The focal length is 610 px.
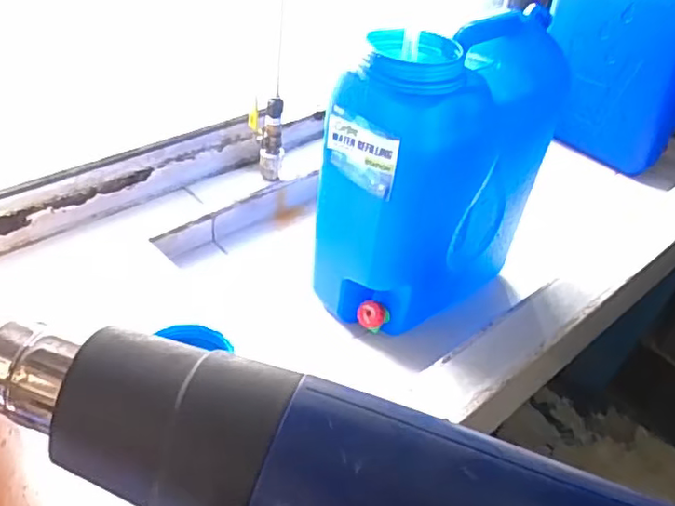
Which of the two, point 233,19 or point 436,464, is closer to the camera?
point 436,464

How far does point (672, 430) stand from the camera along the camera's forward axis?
167.7cm

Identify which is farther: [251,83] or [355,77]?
[251,83]

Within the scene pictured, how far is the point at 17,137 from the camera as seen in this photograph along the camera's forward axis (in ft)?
2.687

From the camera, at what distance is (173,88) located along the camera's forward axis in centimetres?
90.7

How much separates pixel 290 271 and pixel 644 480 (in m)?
1.313

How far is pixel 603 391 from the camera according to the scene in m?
1.739

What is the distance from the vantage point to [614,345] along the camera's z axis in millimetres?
1679

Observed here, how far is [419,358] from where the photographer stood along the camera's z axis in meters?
0.954

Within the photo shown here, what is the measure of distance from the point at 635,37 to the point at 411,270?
0.770 metres

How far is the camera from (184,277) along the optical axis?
93.7cm

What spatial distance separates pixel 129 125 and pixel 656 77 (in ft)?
3.300

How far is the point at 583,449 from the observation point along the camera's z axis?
170.3cm

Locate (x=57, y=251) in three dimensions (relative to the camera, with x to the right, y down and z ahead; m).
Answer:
(-0.409, -0.002, 0.877)

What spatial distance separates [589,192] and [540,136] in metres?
0.528

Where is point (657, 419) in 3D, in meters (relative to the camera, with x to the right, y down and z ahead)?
(0.893, 0.465, 1.709)

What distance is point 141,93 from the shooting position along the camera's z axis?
35.04 inches

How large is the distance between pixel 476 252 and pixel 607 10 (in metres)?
0.662

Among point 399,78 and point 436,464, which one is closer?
point 436,464

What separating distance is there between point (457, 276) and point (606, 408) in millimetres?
1111

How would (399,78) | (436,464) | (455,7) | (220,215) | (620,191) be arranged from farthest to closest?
(455,7) → (620,191) → (220,215) → (399,78) → (436,464)

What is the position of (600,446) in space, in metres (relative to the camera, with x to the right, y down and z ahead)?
(0.734, 0.544, 1.708)

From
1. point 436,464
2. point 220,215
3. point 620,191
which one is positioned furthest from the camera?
point 620,191
